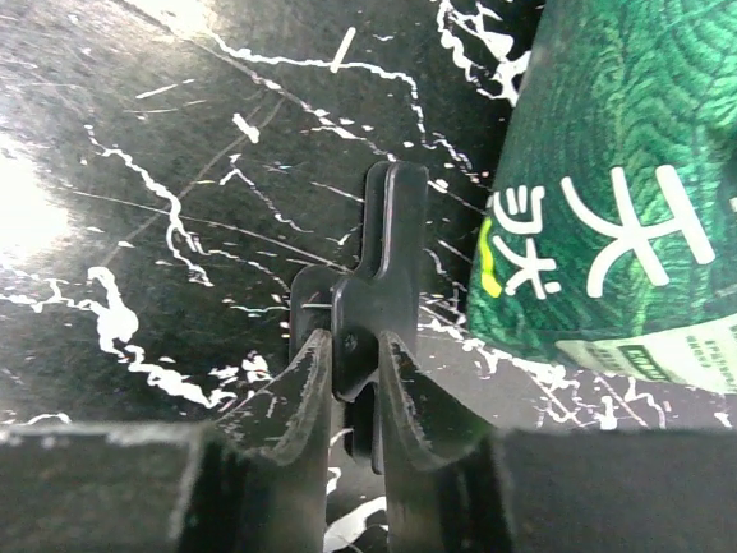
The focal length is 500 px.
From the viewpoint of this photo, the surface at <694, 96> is 4 inches away.
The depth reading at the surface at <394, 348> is 5 inches.
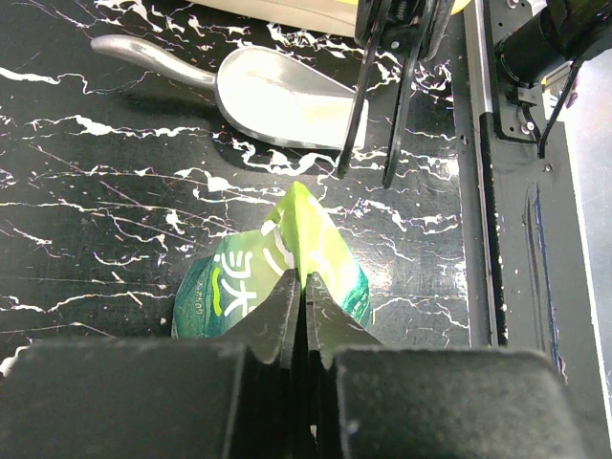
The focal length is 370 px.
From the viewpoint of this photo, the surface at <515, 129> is 17 inches away.
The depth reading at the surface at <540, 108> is 18 inches.
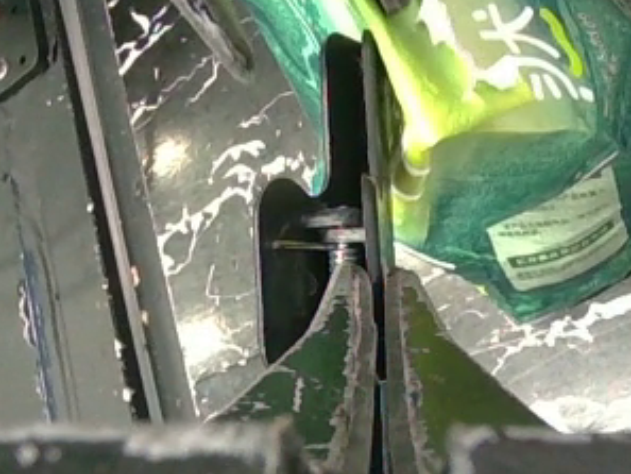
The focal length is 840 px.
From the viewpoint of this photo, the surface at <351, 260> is 6 inches away.
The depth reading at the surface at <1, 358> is 21 inches.
